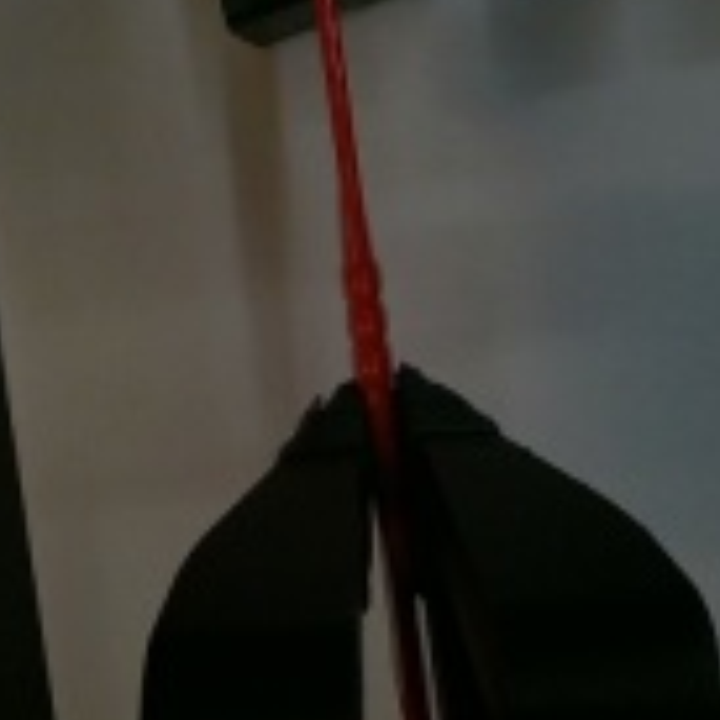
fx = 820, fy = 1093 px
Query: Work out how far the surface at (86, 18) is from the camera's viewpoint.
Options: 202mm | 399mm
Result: 202mm
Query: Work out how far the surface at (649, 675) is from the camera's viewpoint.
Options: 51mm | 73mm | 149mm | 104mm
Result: 73mm
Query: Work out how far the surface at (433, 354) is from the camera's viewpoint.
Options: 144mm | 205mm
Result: 205mm
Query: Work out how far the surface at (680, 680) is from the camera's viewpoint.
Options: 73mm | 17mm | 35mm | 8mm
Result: 73mm
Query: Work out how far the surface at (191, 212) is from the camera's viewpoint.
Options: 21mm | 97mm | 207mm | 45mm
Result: 207mm
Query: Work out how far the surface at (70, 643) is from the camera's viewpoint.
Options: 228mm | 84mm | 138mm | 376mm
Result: 228mm
